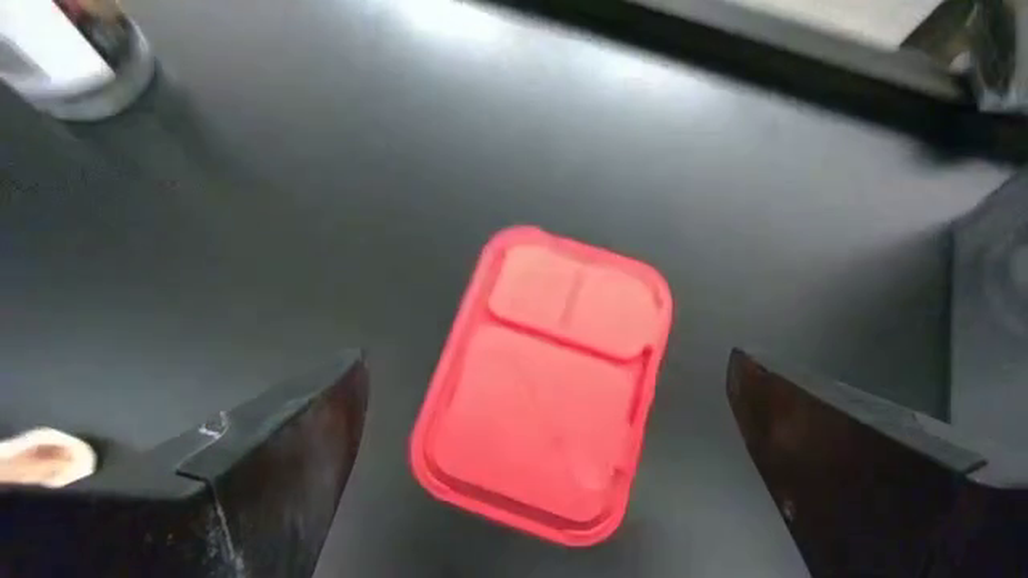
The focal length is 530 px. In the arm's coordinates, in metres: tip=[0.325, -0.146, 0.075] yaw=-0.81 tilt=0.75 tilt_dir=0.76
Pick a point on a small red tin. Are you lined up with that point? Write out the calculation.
Small red tin: pixel (543, 381)
Spot straight below the gripper: (557, 381)
Gap right in the picture: about -0.003 m
Gap up in the picture: about 0.000 m
Picture right, in the arm's axes = (cos(yaw), sin(yaw)) = (cos(-0.81), sin(-0.81)) = (0.689, -0.724)
Picture up, in the arm's axes = (-sin(yaw), cos(yaw)) = (0.724, 0.689)
Move = gap right * picture right + gap up * picture up = -0.003 * (0.689, -0.724) + 0.000 * (0.724, 0.689) = (-0.002, 0.002) m
New position = tip + move = (0.325, -0.146) + (-0.002, 0.002) = (0.323, -0.144) m
Length of the move = sqrt((-0.002)^2 + 0.002^2) = 0.003 m
Lined up (within 0.02 m)? 0.003 < 0.02, so yes
